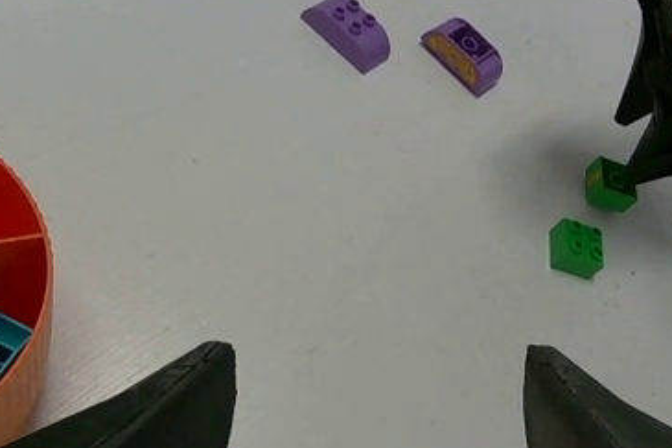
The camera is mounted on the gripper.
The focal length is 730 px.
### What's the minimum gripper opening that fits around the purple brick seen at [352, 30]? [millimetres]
36 mm

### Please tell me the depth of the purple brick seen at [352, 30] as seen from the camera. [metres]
0.509 m

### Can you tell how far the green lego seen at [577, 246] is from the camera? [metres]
0.496 m

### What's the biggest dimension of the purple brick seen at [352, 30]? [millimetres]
61 mm

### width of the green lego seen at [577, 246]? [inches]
1.4 in

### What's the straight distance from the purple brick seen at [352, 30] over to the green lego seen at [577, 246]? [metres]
0.218 m

